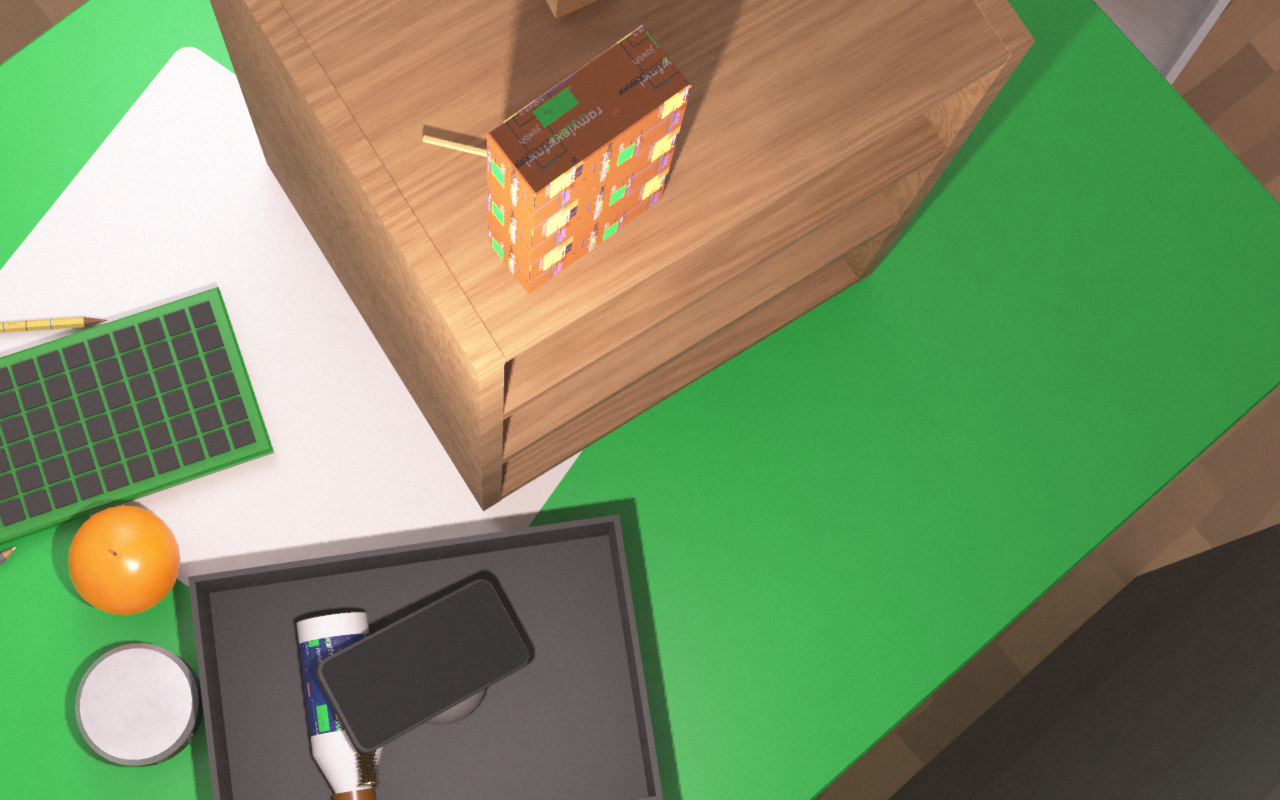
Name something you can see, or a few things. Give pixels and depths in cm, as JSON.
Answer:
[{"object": "box", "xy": [583, 158], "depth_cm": 88.4}]

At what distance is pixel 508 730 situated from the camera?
1.478 m

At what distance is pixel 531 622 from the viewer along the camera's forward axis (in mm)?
1494

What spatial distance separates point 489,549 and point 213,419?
0.222m

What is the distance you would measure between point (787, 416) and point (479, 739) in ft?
1.082

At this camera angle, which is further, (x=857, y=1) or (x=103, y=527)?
(x=103, y=527)

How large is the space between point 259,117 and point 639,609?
445 mm

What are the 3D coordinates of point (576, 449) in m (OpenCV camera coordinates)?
(-0.047, 0.036, 1.509)

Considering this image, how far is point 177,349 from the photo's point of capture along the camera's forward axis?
150.1 centimetres

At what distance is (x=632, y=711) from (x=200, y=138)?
53.8cm

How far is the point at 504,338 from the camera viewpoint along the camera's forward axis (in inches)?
41.01

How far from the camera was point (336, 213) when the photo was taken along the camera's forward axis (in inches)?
49.53

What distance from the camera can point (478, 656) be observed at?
1421mm

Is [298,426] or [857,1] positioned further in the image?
[298,426]

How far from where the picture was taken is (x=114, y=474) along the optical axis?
4.857ft

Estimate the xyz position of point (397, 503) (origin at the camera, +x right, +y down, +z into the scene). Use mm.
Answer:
(-178, 76, 1507)

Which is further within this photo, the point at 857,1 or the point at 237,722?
the point at 237,722

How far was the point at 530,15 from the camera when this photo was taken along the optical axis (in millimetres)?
1077
